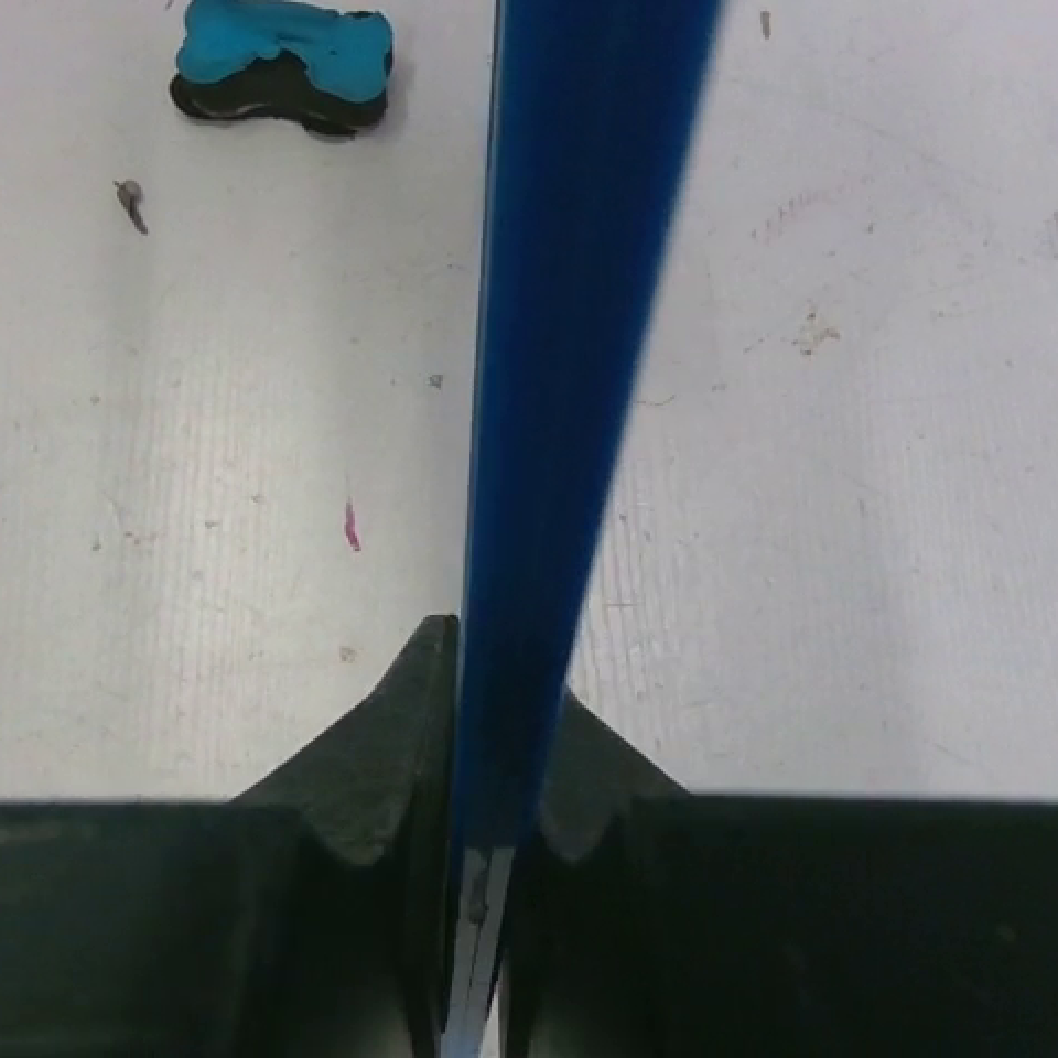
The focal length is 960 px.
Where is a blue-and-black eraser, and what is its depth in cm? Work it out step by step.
Position in the image: (278, 60)
Edge pixels: (178, 52), (389, 77)
Apparent size = √((389 - 178)² + (77 - 52)²) = 212 px
Physical size ≈ 7.3 cm
Depth = focal length × physical size / apparent size = 960 × 7.3 / 212 = 33.1 cm
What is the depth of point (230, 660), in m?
0.298
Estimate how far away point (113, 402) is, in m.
0.320
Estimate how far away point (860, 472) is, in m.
0.309
